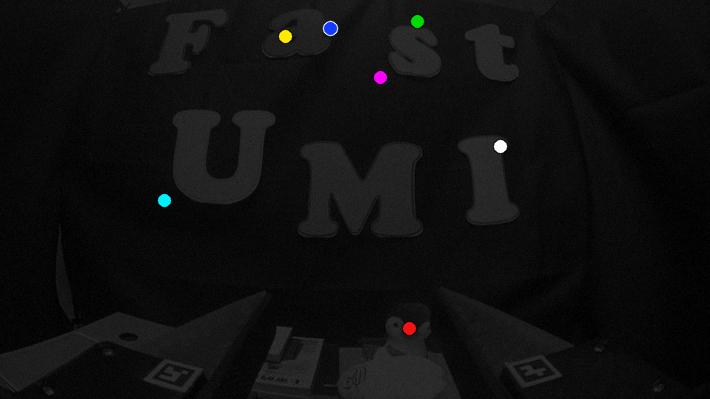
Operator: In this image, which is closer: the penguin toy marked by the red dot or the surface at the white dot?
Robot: penguin toy marked by the red dot
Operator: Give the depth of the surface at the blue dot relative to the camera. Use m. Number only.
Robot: 0.955
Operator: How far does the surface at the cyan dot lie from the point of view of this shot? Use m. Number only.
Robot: 0.877
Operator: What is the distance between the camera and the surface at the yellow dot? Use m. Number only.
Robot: 0.953
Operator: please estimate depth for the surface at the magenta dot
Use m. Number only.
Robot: 0.933
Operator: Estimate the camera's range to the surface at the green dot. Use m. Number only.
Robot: 0.965
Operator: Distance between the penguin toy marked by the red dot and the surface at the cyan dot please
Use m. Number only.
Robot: 0.805
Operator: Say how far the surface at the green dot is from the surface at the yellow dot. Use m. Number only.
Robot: 0.474
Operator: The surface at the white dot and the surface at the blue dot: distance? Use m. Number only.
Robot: 0.720
